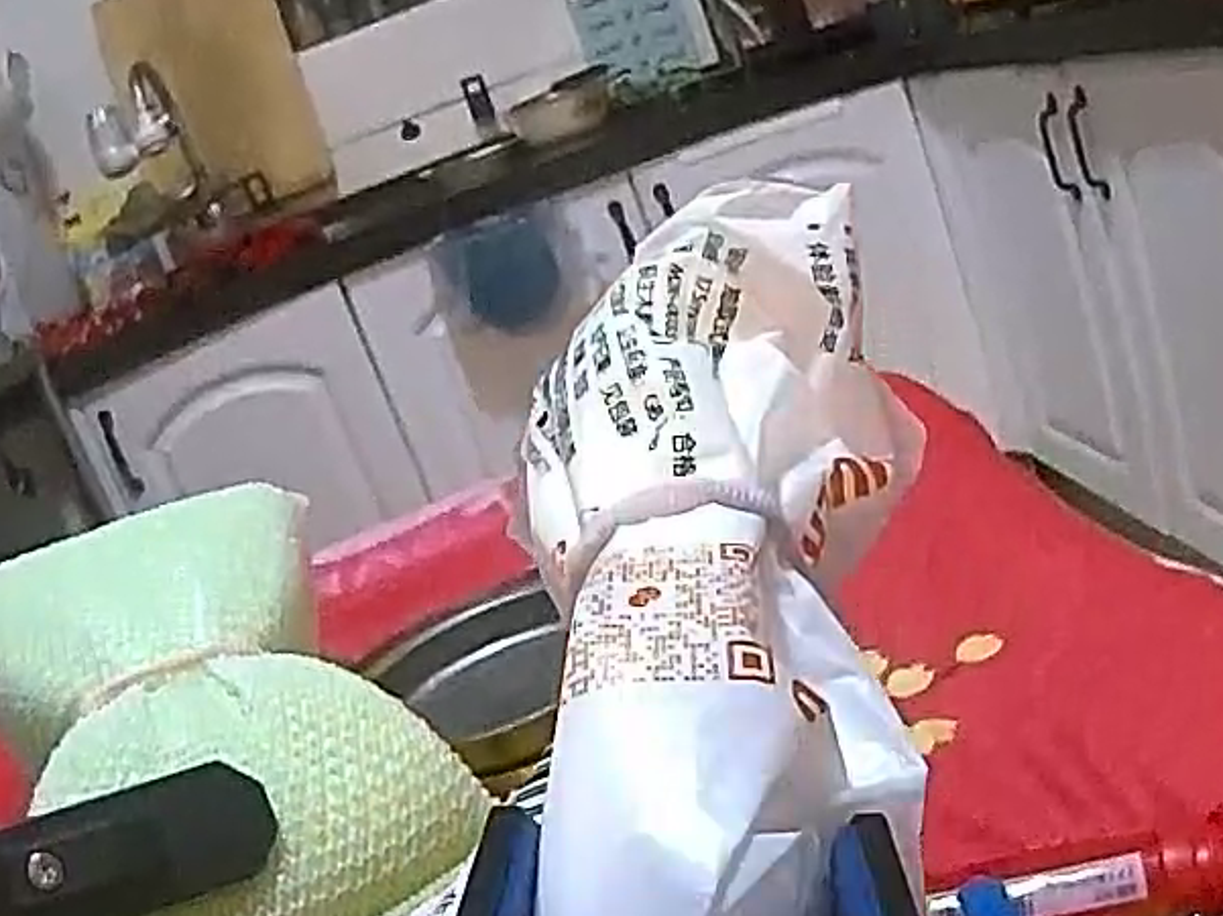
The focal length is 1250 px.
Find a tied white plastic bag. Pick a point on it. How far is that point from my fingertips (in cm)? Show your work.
Where the fingertips would meet: at (697, 886), depth ≈ 12.9 cm
Tied white plastic bag: at (723, 450), depth ≈ 16.7 cm
Forward = object depth − fingertip depth = 16.7 − 12.9 = 3.8 cm
Right of the fingertips ≈ 0.4 cm
Down from the fingertips ≈ -4.9 cm
Distance = √(forward² + right² + down²) = √(3.8² + 0.4² + (-4.9)²) = 6.2 cm
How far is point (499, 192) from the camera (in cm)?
161.4
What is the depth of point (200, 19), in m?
1.923
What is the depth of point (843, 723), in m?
0.130
